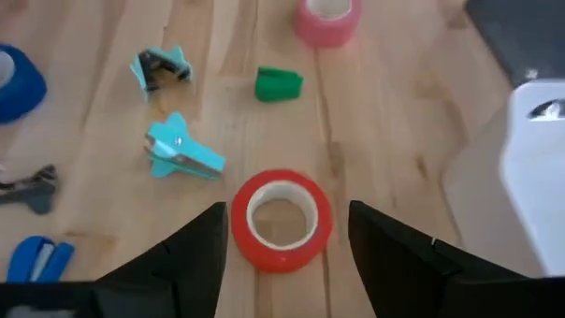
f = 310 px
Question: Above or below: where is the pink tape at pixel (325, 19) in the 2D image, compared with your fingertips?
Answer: above

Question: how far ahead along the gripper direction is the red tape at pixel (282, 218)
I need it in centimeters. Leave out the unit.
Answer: 8.7

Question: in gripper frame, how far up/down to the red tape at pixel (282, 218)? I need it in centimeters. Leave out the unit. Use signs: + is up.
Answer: -4.9

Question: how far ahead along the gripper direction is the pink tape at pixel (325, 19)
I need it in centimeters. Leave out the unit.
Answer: 20.6

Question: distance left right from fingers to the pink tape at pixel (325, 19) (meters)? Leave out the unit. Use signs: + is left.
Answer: -0.042

